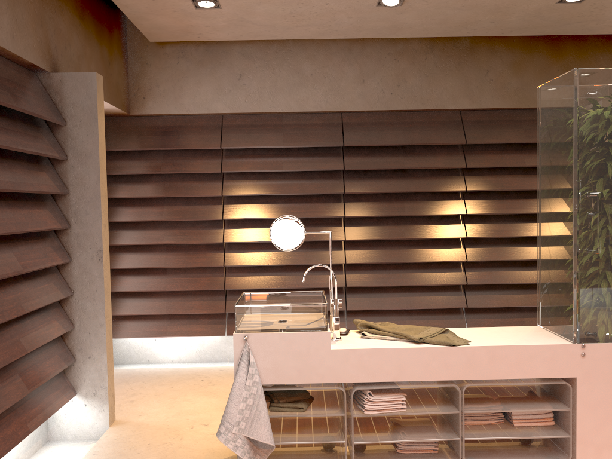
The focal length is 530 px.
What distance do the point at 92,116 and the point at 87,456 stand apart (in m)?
1.79

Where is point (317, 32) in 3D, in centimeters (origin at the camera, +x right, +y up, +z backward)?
(8, 144, -387)

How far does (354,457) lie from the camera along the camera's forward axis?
2.44 meters

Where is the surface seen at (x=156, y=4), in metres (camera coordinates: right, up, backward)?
(-0.93, 1.39, -3.28)

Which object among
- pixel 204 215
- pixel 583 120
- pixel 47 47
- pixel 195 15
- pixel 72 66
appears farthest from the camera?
pixel 204 215

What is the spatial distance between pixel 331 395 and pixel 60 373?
5.08 feet

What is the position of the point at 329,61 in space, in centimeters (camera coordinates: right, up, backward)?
(19, 135, -428)

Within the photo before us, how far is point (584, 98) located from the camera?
229 cm

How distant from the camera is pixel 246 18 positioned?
11.6 feet

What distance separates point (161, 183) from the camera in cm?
429

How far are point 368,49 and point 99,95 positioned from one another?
2.23 m

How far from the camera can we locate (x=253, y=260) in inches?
169

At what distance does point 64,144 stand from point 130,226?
1450 millimetres

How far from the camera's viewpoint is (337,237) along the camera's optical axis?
427 centimetres

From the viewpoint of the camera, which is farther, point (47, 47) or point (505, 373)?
point (47, 47)

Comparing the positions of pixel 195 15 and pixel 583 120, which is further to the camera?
pixel 195 15

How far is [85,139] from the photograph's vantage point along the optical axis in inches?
116

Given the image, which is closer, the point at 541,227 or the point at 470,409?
the point at 470,409

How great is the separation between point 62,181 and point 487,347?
2.38 m

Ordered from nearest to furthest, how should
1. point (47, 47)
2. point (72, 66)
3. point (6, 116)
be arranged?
point (6, 116) → point (47, 47) → point (72, 66)

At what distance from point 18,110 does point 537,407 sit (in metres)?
2.73

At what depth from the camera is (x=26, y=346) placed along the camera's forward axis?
249cm

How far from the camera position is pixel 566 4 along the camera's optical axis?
11.2 ft
